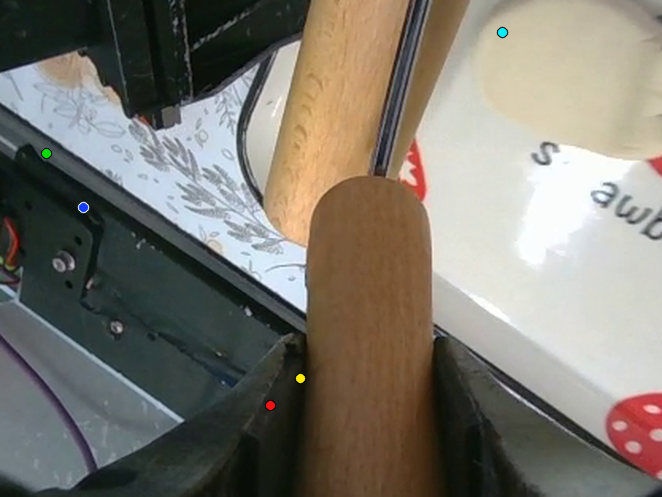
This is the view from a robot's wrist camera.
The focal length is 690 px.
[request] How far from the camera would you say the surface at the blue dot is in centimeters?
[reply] 43.6
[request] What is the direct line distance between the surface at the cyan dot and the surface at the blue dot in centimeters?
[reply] 28.1
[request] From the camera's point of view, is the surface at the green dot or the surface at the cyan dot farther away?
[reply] surface at the green dot
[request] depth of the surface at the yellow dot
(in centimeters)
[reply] 13.0
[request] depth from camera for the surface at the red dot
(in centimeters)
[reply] 10.4
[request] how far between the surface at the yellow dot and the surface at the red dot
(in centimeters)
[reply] 2.6
